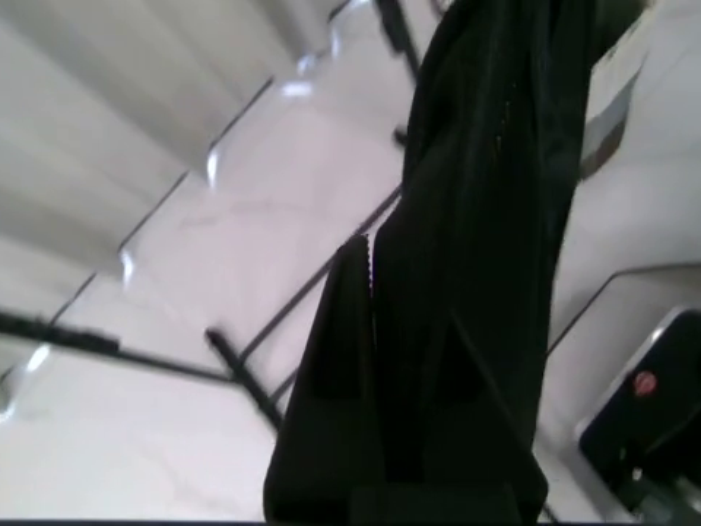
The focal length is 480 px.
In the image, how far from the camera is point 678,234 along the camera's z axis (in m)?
0.974

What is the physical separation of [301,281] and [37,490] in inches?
36.72

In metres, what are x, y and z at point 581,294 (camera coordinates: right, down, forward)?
(0.476, 0.065, 0.995)

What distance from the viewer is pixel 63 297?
140.3 centimetres

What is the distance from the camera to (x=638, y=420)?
683 millimetres

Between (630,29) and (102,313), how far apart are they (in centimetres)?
143.6

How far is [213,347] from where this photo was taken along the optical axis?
3.926ft

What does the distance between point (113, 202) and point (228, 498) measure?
2.854ft

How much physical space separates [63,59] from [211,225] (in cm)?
55.1

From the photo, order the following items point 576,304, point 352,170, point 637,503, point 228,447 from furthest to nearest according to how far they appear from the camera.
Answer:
1. point 352,170
2. point 228,447
3. point 576,304
4. point 637,503

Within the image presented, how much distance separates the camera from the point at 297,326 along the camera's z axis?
118.4 centimetres

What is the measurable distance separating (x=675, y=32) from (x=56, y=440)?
189.6 centimetres

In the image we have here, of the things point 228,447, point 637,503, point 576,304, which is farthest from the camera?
point 228,447

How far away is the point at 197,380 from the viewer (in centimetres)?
122.7

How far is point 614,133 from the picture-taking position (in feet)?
3.205

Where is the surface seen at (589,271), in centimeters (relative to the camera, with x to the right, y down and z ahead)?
(49.6, 1.7, 100.5)

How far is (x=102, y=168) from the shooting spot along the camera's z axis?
4.165 ft

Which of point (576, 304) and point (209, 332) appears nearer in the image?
point (576, 304)

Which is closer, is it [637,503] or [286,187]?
[637,503]

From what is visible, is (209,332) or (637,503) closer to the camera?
(637,503)

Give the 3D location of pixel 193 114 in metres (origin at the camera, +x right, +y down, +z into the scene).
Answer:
(-0.459, -0.433, 1.375)

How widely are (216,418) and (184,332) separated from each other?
0.857ft

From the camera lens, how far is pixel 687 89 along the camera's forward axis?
3.491ft
